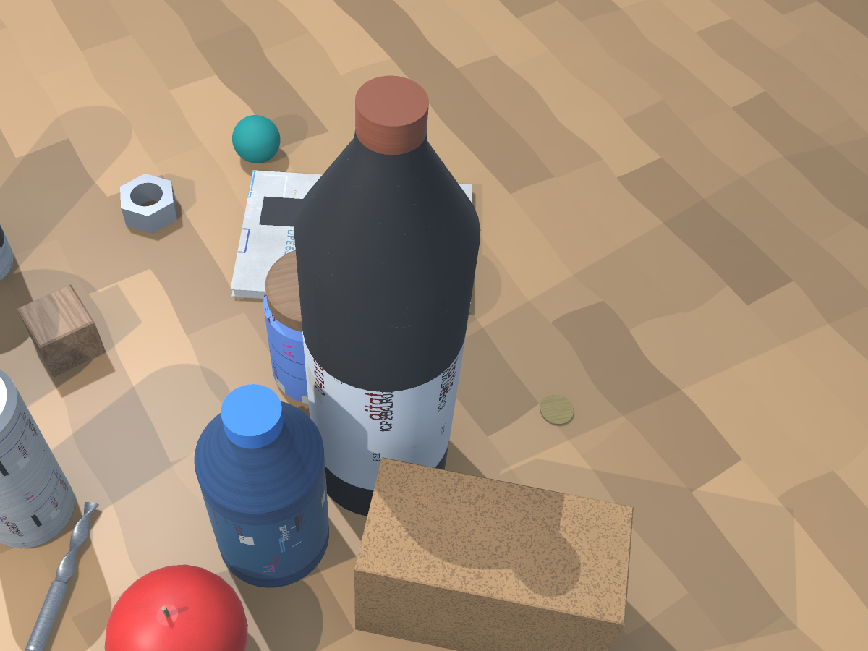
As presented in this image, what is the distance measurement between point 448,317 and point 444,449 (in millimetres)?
159

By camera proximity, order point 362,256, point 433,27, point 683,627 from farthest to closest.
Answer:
point 433,27 > point 683,627 > point 362,256

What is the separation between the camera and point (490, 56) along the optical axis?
89.1 cm

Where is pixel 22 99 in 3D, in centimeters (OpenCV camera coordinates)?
(-34.7, -19.1, 82.2)

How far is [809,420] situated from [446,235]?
1.238 feet

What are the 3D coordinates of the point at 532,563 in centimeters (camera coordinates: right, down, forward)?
(5.2, 12.4, 51.1)

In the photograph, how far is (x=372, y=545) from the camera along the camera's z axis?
511 mm

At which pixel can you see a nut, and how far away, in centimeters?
(144, 194), 75.8 centimeters

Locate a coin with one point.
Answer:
(556,409)

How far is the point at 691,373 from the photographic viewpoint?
2.309ft

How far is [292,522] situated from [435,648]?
0.13 m

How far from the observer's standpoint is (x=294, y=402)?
67.0 cm

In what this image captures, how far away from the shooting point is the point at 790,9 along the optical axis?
3.144ft

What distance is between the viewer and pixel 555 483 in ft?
2.12

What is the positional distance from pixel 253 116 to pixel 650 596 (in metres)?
0.47

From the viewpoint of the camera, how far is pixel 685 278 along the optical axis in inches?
29.69

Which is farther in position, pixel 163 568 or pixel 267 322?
pixel 267 322

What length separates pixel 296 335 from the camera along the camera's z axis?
1.974 feet

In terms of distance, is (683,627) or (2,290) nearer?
(683,627)
